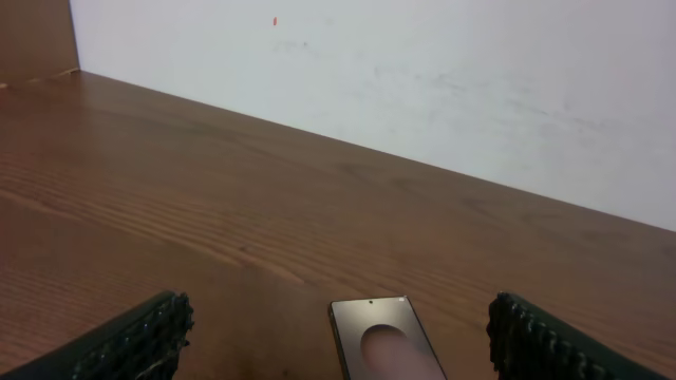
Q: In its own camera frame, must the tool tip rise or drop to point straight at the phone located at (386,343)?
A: Down
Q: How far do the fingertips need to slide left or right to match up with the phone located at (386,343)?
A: 3.7 cm to the right
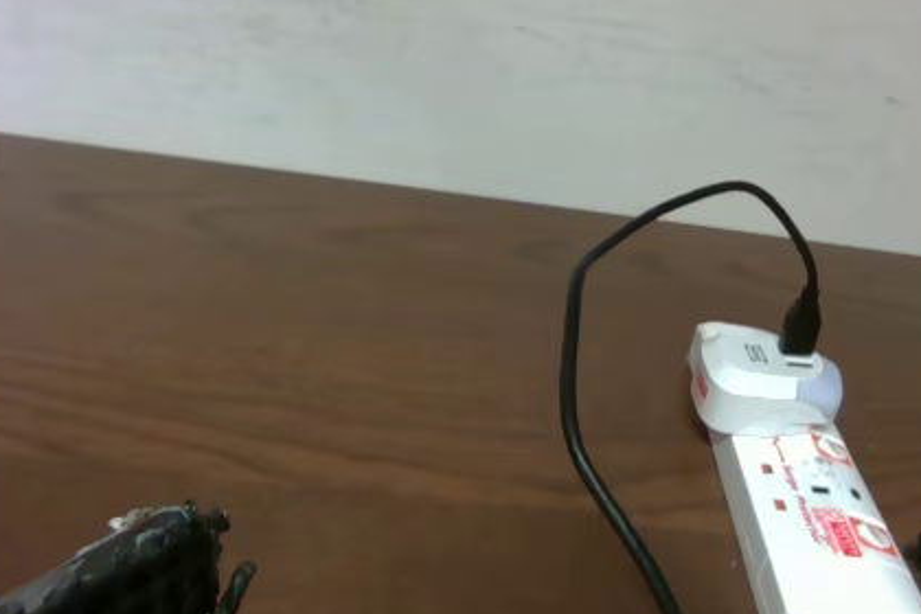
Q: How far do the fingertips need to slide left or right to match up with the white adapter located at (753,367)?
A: 9.1 cm to the right
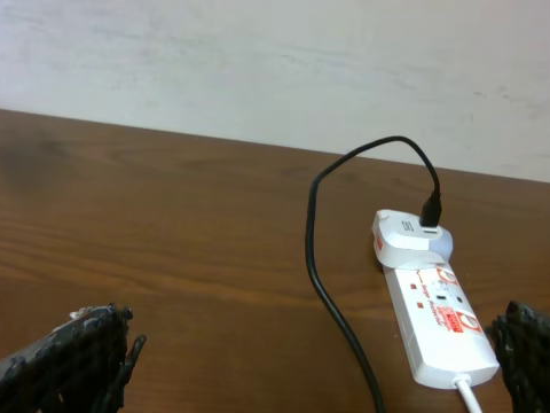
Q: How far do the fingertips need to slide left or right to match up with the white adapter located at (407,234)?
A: 9.2 cm to the right
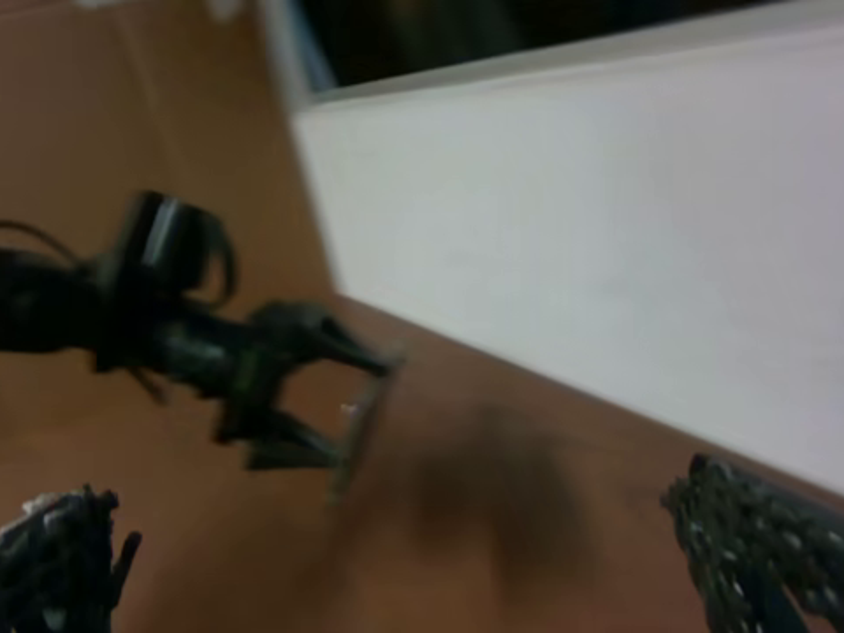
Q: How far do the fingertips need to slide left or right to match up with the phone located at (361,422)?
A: 1.0 cm to the left
